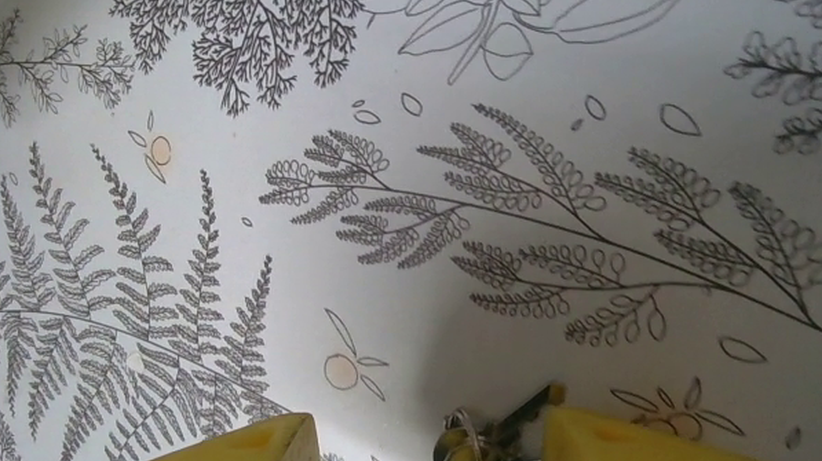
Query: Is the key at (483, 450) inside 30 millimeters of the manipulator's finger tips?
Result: yes
